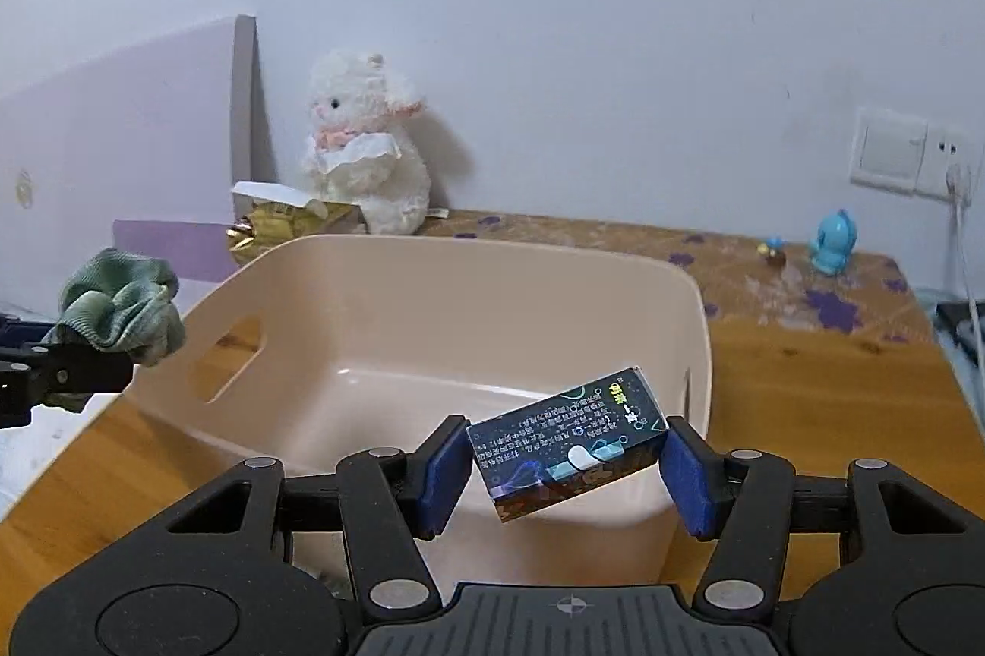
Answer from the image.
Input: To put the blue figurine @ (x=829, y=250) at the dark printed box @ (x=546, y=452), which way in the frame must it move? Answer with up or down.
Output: down
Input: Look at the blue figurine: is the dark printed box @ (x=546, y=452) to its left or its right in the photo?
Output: left
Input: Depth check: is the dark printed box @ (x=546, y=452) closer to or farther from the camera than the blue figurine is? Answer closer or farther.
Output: closer
